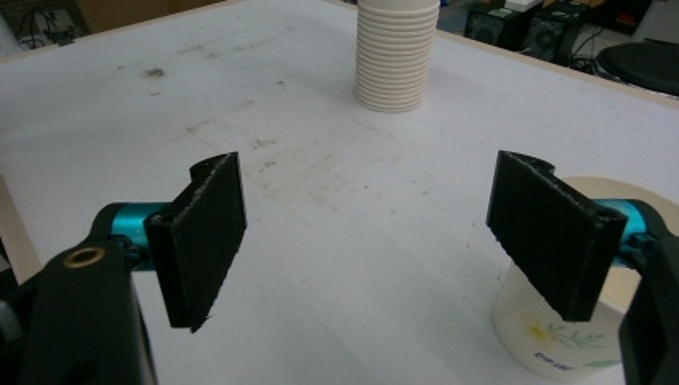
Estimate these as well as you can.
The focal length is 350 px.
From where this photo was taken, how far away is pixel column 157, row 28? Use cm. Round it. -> Close to 52 centimetres.
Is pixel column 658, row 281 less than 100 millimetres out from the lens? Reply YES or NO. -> YES
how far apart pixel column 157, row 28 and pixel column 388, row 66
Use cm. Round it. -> 40 centimetres
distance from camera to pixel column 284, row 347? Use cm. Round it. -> 18 centimetres.
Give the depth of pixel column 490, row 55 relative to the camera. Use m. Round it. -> Close to 0.44 metres.
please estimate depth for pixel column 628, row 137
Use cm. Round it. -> It's about 31 centimetres away.
